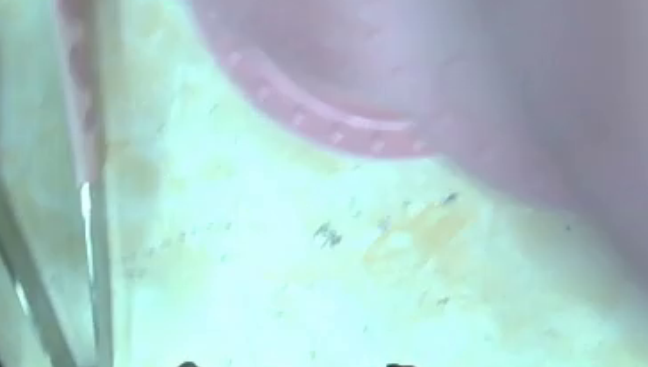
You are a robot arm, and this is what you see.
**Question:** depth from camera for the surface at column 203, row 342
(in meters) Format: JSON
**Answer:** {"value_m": 0.275}

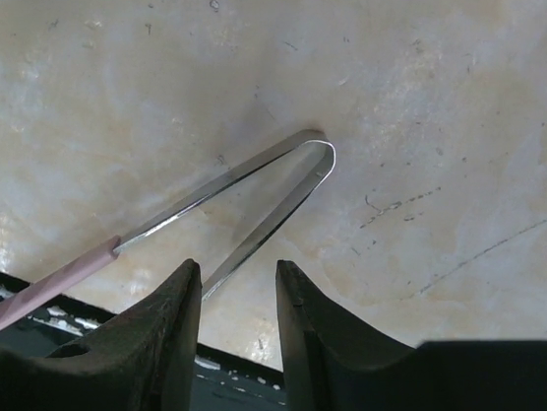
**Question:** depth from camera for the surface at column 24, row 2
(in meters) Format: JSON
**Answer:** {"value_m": 0.132}

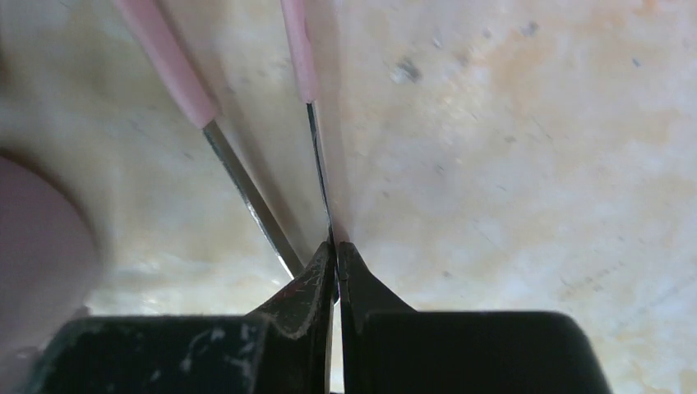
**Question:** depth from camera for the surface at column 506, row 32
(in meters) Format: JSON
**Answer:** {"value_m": 0.117}

